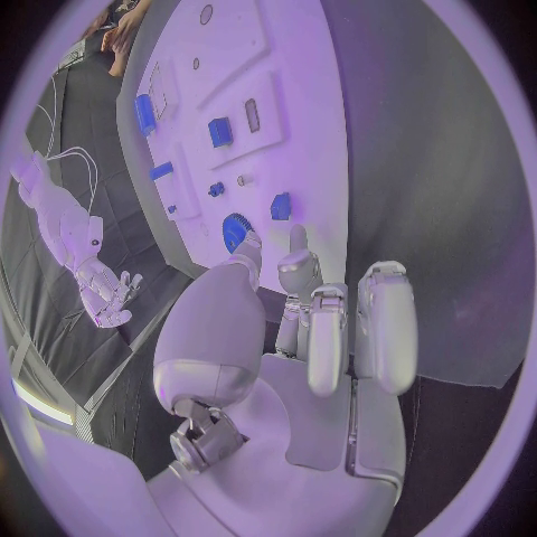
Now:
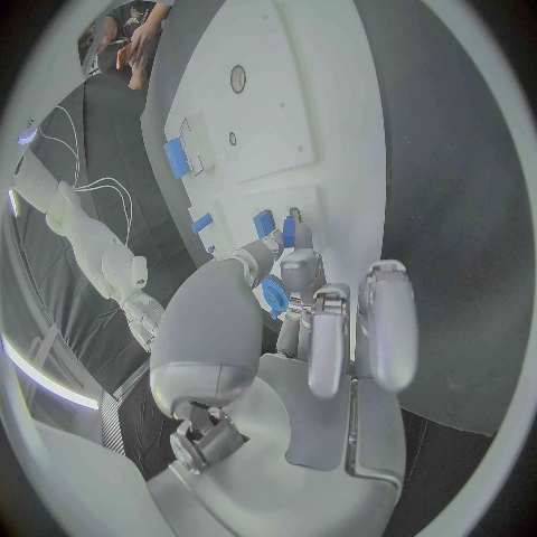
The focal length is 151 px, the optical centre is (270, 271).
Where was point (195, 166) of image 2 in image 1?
[159, 108]
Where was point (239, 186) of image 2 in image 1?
[200, 114]
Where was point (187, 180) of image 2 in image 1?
[152, 138]
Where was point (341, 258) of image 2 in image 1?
[303, 147]
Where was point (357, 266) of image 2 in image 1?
[321, 150]
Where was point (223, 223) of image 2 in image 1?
[183, 169]
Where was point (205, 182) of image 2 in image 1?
[169, 131]
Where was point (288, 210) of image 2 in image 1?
[243, 110]
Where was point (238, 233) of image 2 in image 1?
[198, 174]
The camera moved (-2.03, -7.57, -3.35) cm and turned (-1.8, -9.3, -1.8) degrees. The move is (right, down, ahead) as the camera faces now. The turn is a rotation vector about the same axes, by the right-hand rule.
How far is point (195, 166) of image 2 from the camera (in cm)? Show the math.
Match in image 1: (159, 108)
Lens distortion: too large to triangulate
Estimated depth ≈ 18.9 cm
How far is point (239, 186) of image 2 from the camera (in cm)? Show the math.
Match in image 1: (200, 114)
Lens distortion: too large to triangulate
Estimated depth ≈ 17.7 cm
